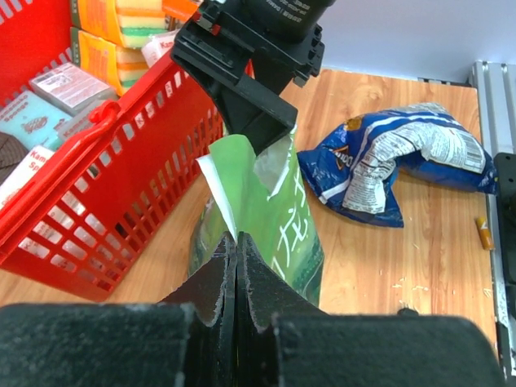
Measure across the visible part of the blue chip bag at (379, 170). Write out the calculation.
Physical span ≈ 21.4 cm
Edge pixels: (315, 194), (473, 137)
Apparent span = √((473 - 315)² + (194 - 137)²) = 168 px
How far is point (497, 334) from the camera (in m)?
0.39
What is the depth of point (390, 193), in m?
0.42
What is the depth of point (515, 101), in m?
0.57
